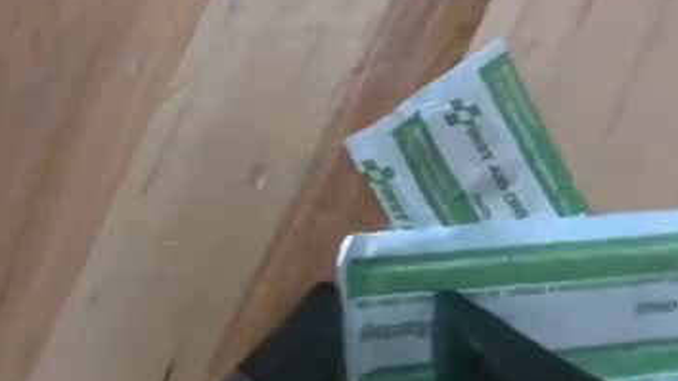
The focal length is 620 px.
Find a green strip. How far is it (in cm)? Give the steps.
Location: (443, 192)
Endpoints: (403, 124), (461, 223)
Size in pixels = sqrt((461 - 403)^2 + (223 - 124)^2) = 115 px
Real size ≈ 1.9 cm
Depth = focal length * real size / size in pixels = 620 * 1.9 / 115 = 10.2 cm
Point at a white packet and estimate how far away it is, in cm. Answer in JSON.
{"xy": [652, 291], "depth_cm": 10.1}
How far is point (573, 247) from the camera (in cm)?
10.0
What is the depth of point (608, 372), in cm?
10.2
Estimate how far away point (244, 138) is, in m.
0.096
